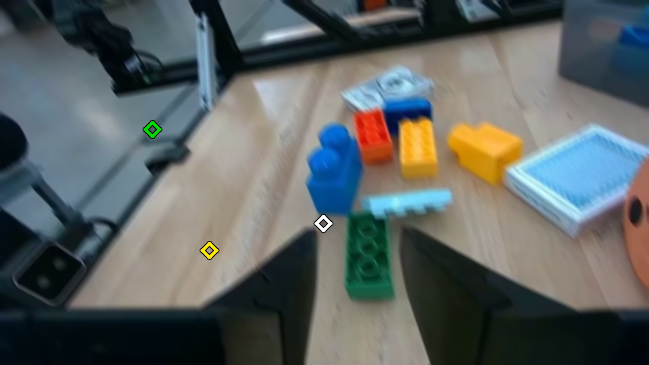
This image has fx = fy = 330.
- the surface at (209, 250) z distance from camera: 12 in
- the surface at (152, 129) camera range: 94 in
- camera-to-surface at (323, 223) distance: 12 in
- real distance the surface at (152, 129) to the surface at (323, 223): 98 in
